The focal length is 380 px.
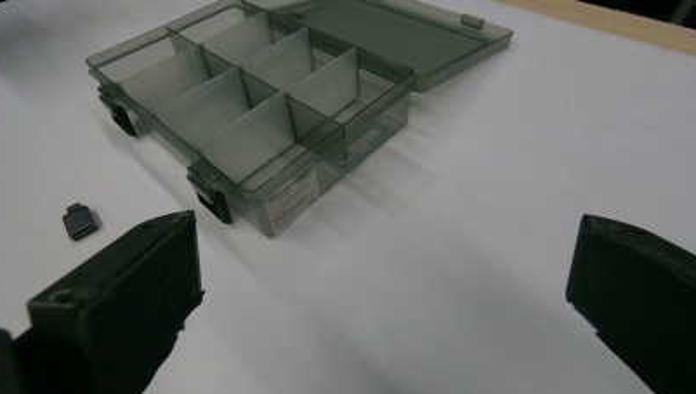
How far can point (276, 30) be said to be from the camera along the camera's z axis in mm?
307

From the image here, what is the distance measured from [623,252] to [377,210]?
15.0 cm

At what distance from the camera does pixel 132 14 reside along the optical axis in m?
0.413

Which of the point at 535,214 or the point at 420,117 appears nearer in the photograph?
the point at 535,214

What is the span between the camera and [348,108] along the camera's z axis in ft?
0.905

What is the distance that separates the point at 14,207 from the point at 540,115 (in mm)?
351

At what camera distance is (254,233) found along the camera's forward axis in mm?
212

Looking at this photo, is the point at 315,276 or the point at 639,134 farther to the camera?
the point at 639,134

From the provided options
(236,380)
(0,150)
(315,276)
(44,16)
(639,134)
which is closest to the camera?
(236,380)

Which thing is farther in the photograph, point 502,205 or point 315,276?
point 502,205

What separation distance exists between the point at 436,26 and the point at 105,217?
0.999 ft

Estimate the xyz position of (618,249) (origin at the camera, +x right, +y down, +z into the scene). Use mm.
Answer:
(52, 10, 72)

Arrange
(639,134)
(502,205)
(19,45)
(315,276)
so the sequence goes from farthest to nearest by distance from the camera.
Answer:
(19,45)
(639,134)
(502,205)
(315,276)

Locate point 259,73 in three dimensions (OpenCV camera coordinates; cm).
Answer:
(-6.2, -8.7, 26.4)

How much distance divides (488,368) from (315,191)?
0.122 metres

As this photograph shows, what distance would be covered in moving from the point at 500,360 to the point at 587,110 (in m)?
0.189

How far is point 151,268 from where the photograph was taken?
69 millimetres

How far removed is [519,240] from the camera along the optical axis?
19.7 cm

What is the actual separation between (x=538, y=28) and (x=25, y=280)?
417 mm

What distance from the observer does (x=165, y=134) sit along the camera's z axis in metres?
0.217

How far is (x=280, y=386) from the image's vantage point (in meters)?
0.160

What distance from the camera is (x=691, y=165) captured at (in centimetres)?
21.8

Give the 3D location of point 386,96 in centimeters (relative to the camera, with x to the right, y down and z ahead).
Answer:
(2.2, -5.8, 21.9)
